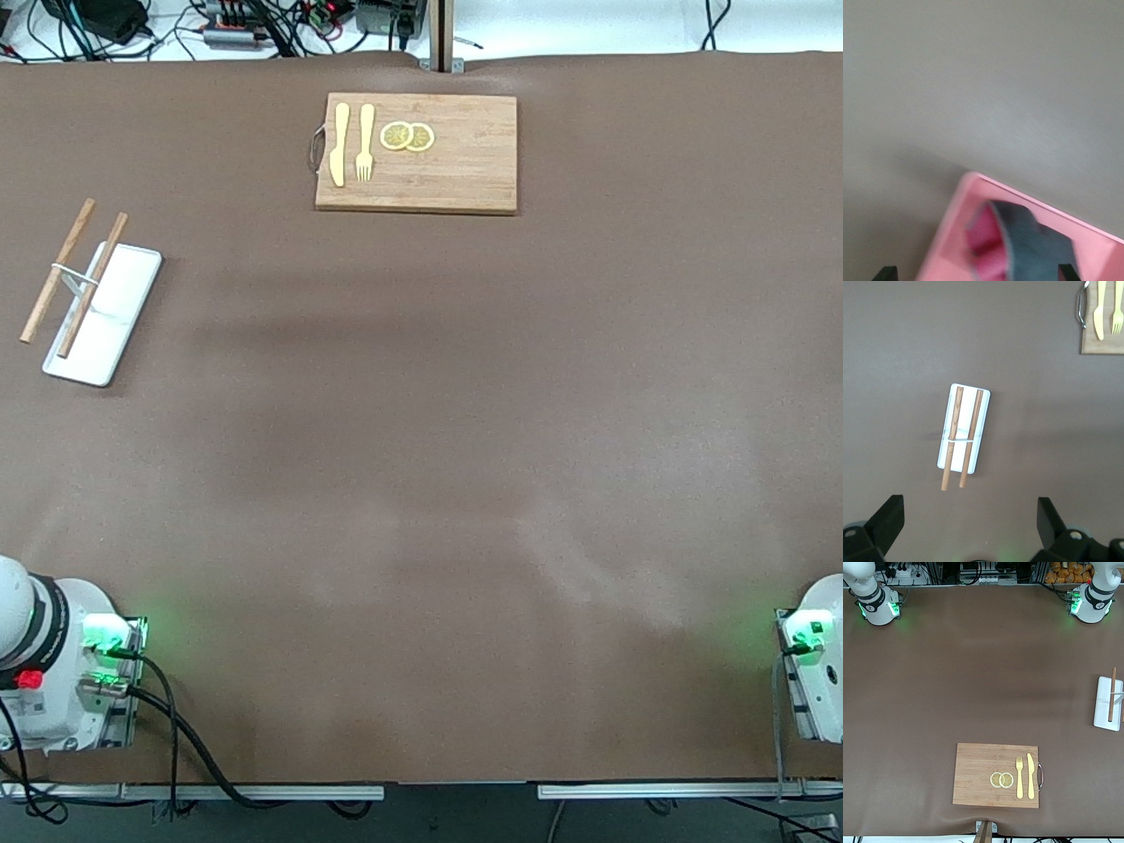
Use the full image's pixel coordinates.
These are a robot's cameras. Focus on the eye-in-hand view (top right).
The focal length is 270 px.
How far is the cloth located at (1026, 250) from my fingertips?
I'd put it at 19.3 centimetres.
